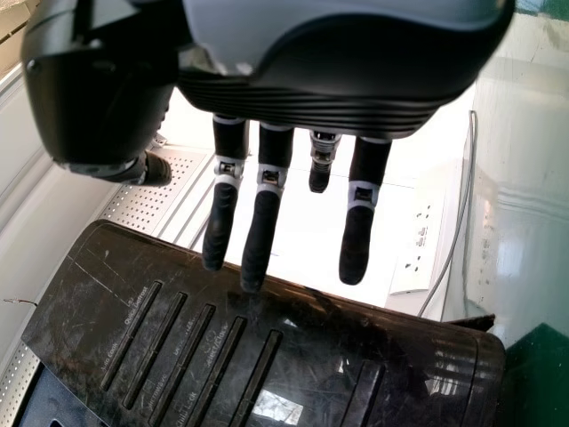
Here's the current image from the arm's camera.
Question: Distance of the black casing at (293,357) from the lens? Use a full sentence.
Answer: As far as I can tell, the black casing at (293,357) is 136 mm from the camera.

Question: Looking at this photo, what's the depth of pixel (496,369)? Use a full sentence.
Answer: The depth of pixel (496,369) is 117 mm.

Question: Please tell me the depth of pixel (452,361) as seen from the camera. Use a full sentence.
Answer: Seen from the camera, pixel (452,361) lies at a depth of 124 mm.

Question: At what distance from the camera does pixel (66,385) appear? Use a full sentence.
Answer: Pixel (66,385) lies at roughly 130 mm from the camera.

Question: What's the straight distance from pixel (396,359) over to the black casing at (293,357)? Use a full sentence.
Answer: The segment joining pixel (396,359) and the black casing at (293,357) has a length of 44 mm.

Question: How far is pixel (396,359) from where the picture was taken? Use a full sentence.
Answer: Pixel (396,359) lies at roughly 128 mm from the camera.

